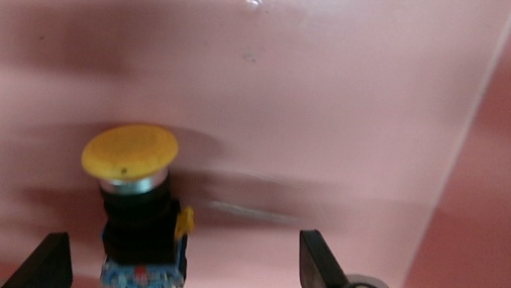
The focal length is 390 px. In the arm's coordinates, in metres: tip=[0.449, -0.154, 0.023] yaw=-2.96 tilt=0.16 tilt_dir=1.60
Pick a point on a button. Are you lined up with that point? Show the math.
Button: at (134, 210)
Where the gripper would land: (189, 223)
Gap right in the image ≈ -0.021 m
Gap up in the image ≈ 0.016 m
Image right, in the arm's axes = (cos(yaw), sin(yaw)) = (cos(-2.96), sin(-2.96)) = (-0.984, -0.181)
Image up, in the arm's axes = (-sin(yaw), cos(yaw)) = (0.181, -0.984)
Move = gap right × image right + gap up × image up = -0.021 × (-0.984, -0.181) + 0.016 × (0.181, -0.984) = (0.024, -0.012) m
New position = tip + move = (0.449, -0.154) + (0.024, -0.012) = (0.473, -0.166) m
Distance to move = √(0.024² + (-0.012)²) = 0.027 m
Lined up (within 0.02 m)? 0.027 ≥ 0.02, so no
